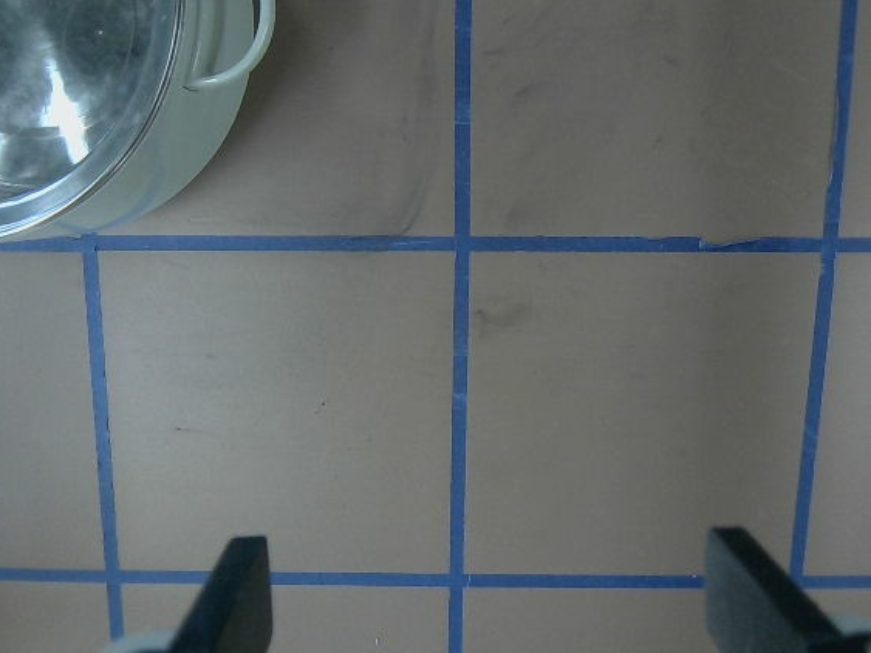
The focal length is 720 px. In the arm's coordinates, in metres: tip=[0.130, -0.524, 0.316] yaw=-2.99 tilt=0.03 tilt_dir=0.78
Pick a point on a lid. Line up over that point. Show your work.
Lid: at (56, 14)
Spot straight below the gripper: (459, 317)
Error right in the picture ~ -0.215 m
Error up in the picture ~ 0.181 m
Picture right, in the arm's axes = (cos(yaw), sin(yaw)) = (cos(-2.99), sin(-2.99)) = (-0.989, -0.151)
Picture up, in the arm's axes = (-sin(yaw), cos(yaw)) = (0.151, -0.989)
Move = error right * picture right + error up * picture up = -0.215 * (-0.989, -0.151) + 0.181 * (0.151, -0.989) = (0.240, -0.147) m
Target = tip + move = (0.130, -0.524) + (0.240, -0.147) = (0.370, -0.671) m
Length of the move = sqrt(0.240**2 + (-0.147)**2) = 0.281 m
Lined up before moving (within 0.02 m)? 0.281 >= 0.02, so no
